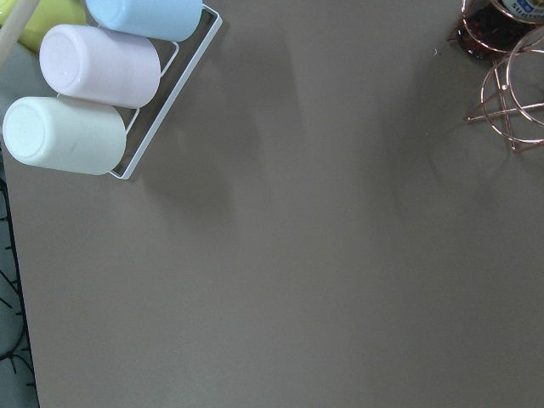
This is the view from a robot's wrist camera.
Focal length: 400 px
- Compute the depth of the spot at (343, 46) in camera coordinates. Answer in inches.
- 17.7 inches.
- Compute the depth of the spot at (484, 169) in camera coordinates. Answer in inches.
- 16.6 inches.
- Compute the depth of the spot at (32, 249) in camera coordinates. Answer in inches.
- 20.0 inches.
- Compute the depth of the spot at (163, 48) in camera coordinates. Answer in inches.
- 18.9 inches.
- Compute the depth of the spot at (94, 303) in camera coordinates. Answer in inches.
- 19.4 inches.
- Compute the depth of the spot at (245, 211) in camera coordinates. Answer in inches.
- 18.3 inches.
